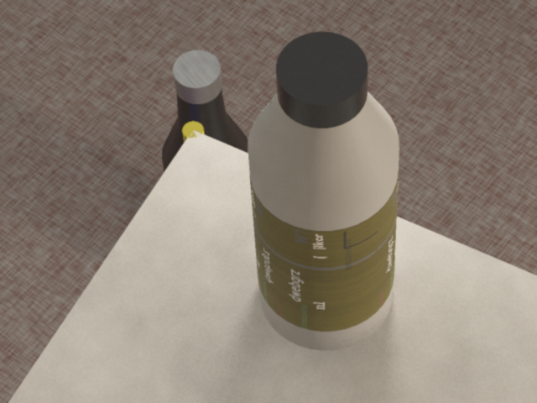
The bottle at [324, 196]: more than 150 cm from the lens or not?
no

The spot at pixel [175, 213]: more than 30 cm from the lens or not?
yes

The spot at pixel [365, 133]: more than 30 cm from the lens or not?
yes

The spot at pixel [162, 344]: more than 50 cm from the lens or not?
yes

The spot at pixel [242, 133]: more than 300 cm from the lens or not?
no

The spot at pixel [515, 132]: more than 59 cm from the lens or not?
yes

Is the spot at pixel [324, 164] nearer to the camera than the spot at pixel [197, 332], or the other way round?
the spot at pixel [324, 164]

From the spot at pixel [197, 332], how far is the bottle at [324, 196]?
11.5 cm

